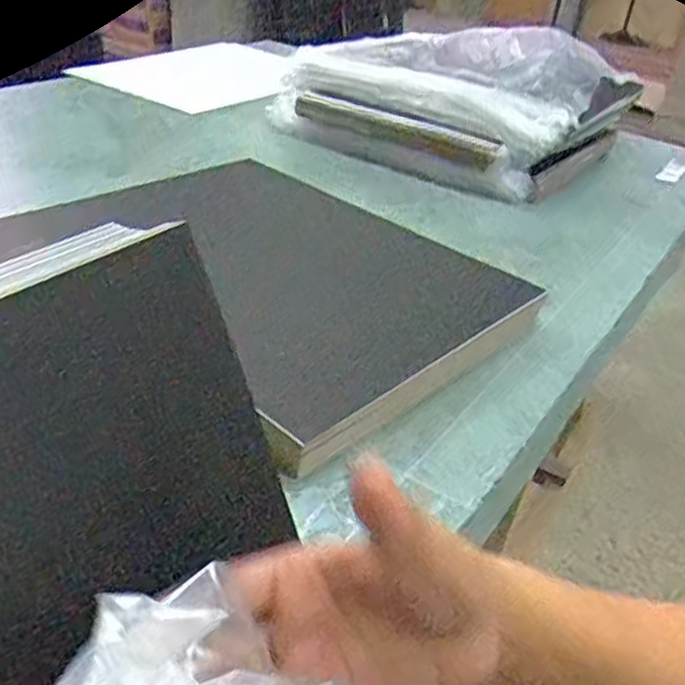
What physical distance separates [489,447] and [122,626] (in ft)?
1.637

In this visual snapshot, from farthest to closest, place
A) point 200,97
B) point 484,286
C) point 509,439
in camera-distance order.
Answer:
point 200,97 → point 484,286 → point 509,439

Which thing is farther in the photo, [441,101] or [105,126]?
[105,126]

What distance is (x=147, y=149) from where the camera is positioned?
1.210 m

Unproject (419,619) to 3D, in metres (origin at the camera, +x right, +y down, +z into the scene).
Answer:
(0.028, 0.102, 0.265)

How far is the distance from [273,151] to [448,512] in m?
0.798

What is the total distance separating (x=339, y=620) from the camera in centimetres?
26.7

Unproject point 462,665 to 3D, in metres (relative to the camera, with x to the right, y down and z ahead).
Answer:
(0.045, 0.121, 0.271)

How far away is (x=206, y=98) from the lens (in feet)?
5.993

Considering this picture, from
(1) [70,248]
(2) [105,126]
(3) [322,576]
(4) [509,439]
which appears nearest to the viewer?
(3) [322,576]

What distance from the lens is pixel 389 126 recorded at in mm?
1185

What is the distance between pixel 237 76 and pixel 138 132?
2.030 feet

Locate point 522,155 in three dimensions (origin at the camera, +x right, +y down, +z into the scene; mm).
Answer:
(268, -279, 1077)

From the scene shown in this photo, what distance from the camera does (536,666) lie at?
11.12 inches

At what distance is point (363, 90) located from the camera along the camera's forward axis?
1.204m

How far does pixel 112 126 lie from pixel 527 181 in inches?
28.47

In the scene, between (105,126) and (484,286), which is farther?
(105,126)

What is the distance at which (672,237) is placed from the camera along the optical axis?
106.0 cm

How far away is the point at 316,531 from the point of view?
536 millimetres

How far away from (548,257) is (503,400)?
40.2 centimetres

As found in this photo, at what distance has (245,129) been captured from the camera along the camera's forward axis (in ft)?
4.256

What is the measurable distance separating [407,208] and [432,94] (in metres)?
0.191

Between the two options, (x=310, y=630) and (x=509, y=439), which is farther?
(x=509, y=439)
